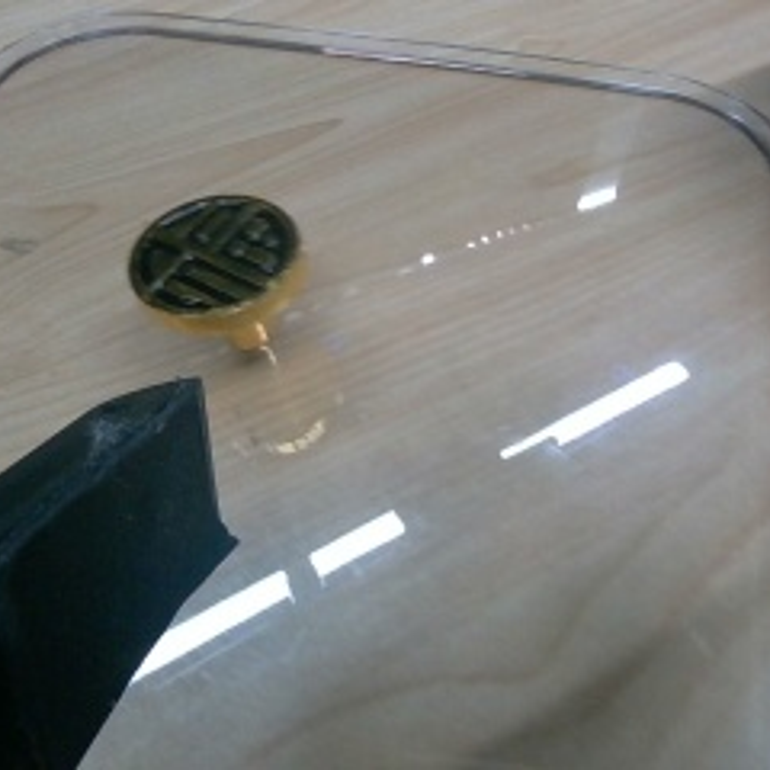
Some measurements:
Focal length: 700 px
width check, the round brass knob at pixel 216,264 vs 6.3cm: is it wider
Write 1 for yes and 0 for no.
0
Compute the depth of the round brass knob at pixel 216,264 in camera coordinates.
13.0cm
